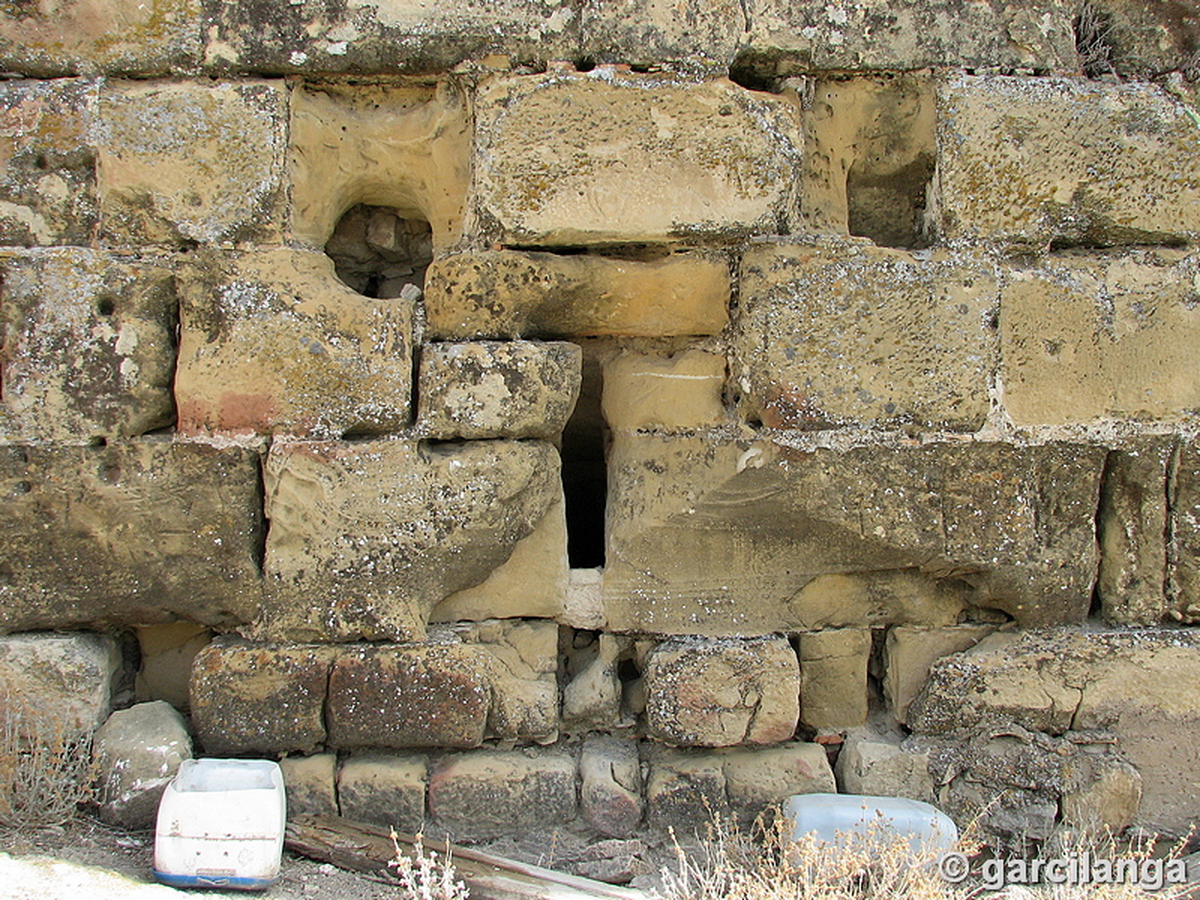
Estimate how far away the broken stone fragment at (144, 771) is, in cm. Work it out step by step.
Opposite edges: (142, 702), (142, 828)
True span ≈ 34.2 cm
Apparent span = 828 − 702 = 126 px
Focal length ≈ 900 px
Distance = focal length × true span ÷ apparent span = 900 × 34.2 ÷ 126 = 244.3 cm
